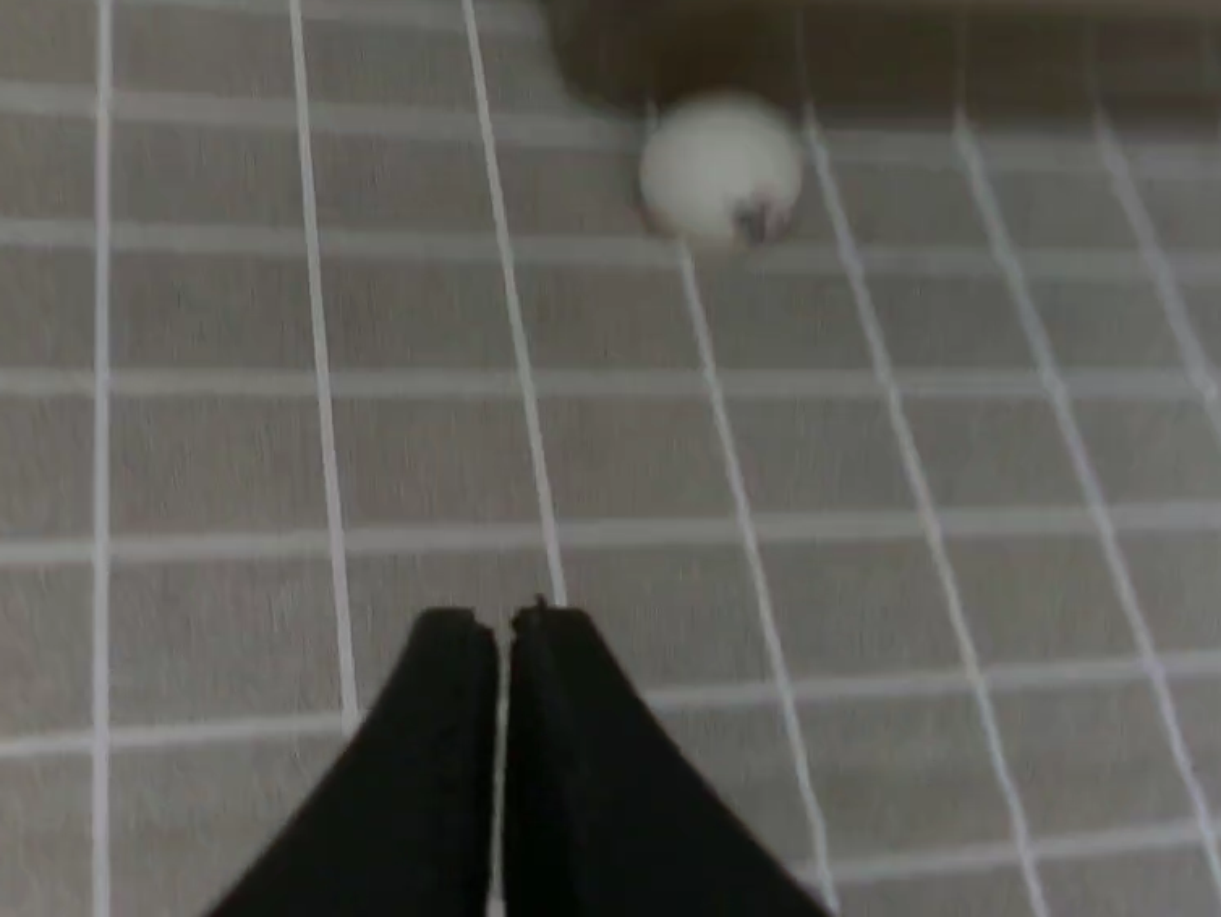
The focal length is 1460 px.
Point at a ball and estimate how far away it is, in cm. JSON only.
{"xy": [721, 169], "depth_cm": 36.2}
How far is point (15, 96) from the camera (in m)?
0.325
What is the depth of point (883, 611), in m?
0.332
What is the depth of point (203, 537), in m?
0.289
